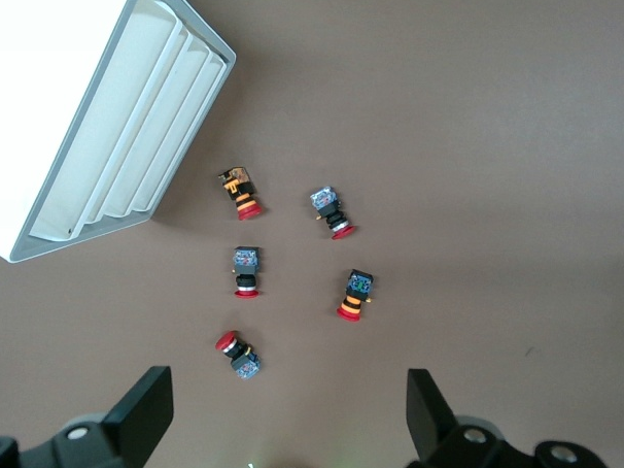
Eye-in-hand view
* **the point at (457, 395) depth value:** 26.1 inches
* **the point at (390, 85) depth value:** 22.8 inches
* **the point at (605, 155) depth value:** 22.8 inches
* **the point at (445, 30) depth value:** 22.1 inches
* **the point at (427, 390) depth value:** 5.1 inches
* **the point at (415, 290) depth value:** 24.9 inches
